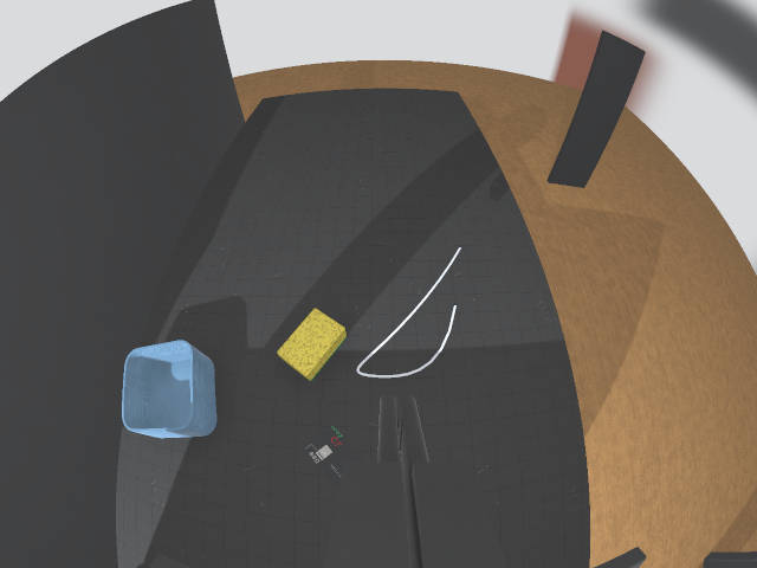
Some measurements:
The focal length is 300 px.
Compared with the jaws, is the sponge at (312,344) on the left or the right?
1) right 2) left
2
In this image, is the bin at (169,391) less than 30cm from the tips of the fingers?
1) Yes 2) No
2
To get the tool pointing straight at the spot at (578,547), which way do I go and by how much?
1) left: 29cm / up: 33cm 2) right: 29cm / up: 33cm 3) right: 29cm / down: 33cm 4) left: 29cm / down: 33cm
3
side-to-side offset of the spot at (315,566) from fingertips
1) right: 10cm 2) left: 10cm
2
Would the gripper still be short of the sponge at (312,344) after advancing 60cm in the direction it points?
1) No 2) Yes
1
left or right to line up w/ the spot at (264,399)?
1) left 2) right
1
Going 10cm along the direction the fingers point: short of the spot at (578,547) still?
1) No 2) Yes
1
In the end effector frame, what up/down move lines me up with the spot at (315,566)?
1) up: 31cm 2) down: 31cm
2
